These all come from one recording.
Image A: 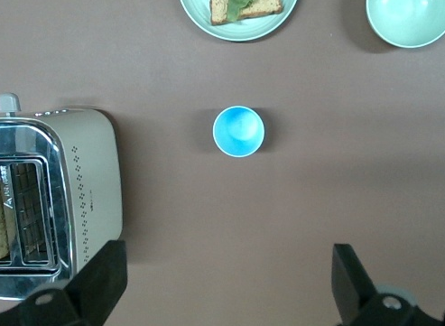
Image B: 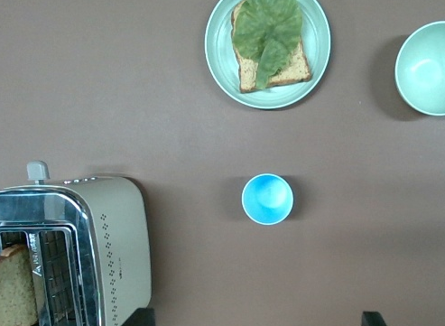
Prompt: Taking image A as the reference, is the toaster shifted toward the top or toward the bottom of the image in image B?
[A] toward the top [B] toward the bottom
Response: [B] toward the bottom

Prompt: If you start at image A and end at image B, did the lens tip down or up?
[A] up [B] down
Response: [A] up

